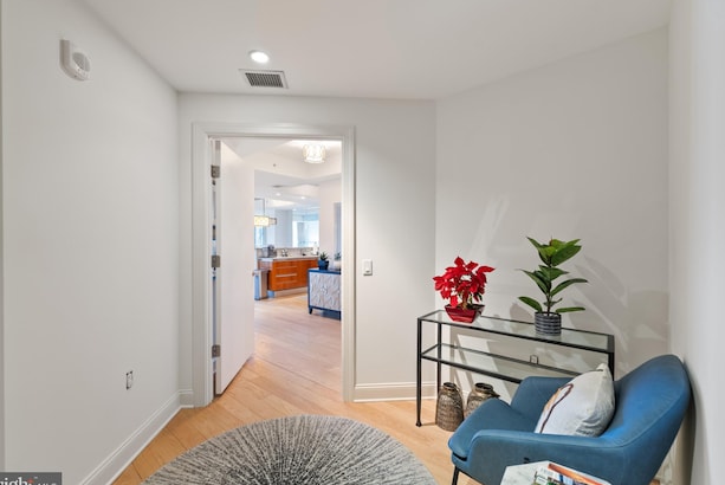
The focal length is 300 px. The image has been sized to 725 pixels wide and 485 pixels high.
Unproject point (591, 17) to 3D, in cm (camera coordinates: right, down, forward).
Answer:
(114, -112, 155)

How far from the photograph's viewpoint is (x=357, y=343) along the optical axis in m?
2.36

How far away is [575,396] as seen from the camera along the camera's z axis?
115 centimetres

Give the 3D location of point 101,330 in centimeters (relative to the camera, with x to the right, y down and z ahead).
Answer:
(-133, 45, 152)

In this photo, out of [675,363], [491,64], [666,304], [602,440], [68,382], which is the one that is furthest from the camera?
[491,64]

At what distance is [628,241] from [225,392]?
2.97 metres

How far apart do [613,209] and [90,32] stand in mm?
2873

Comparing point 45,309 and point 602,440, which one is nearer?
point 602,440

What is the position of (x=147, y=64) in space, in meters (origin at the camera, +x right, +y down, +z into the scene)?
(-1.34, -1.10, 1.88)

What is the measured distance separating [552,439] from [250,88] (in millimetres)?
2571

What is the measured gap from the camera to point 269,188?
21.7ft

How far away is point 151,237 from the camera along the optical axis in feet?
6.30

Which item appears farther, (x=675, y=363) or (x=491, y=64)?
(x=491, y=64)

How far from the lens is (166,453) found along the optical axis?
1761 millimetres

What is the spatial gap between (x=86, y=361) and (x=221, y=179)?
1479 mm

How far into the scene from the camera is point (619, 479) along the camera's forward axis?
3.02ft

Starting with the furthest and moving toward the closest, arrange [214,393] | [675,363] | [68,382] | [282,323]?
[282,323]
[214,393]
[68,382]
[675,363]

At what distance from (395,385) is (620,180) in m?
2.00

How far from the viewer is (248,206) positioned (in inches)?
119

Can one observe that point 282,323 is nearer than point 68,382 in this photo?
No

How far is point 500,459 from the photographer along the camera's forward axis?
3.51ft

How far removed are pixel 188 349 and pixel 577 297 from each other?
2661mm

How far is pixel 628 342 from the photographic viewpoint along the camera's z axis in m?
1.70
